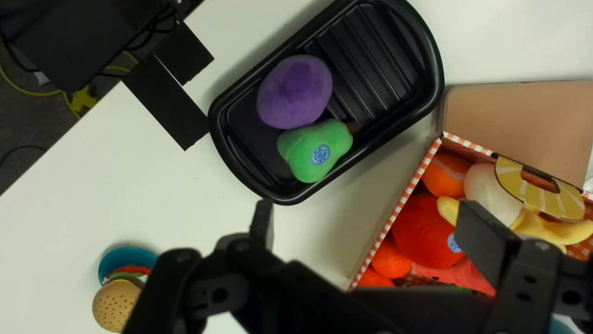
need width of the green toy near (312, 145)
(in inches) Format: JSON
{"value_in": 2.0}
